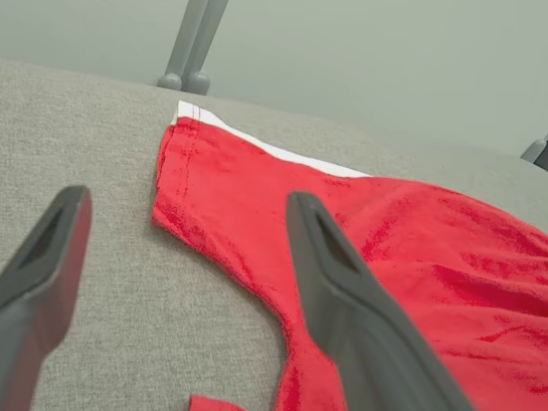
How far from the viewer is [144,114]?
36.3 centimetres

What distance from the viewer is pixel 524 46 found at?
1003 mm

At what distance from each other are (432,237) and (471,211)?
0.041 meters

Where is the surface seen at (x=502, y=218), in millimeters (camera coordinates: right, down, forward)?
(156, 8, 378)

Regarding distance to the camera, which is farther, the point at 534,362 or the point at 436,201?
the point at 436,201

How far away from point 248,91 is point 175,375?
0.654 m

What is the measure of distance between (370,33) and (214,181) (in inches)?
24.14

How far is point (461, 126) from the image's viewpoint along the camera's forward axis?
1.098 meters

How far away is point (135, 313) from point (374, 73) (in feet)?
2.519

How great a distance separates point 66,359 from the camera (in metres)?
0.191

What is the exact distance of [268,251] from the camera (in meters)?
0.285

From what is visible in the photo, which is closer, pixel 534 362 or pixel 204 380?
pixel 204 380

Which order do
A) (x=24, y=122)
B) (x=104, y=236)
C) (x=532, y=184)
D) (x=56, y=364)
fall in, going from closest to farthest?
(x=56, y=364), (x=104, y=236), (x=24, y=122), (x=532, y=184)

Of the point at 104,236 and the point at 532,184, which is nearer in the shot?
the point at 104,236

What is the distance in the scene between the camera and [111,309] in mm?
217

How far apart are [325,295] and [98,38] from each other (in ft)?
2.104

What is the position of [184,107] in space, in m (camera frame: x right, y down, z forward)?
(-0.066, -0.074, 0.358)

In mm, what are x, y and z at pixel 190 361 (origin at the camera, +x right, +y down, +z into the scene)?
(-37, 70, 219)

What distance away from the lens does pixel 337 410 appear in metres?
0.222

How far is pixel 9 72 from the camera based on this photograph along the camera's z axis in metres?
0.335

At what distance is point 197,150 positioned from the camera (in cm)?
33.4

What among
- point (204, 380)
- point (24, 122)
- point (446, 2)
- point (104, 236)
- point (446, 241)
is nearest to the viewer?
point (204, 380)

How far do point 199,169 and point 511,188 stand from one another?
0.381 m
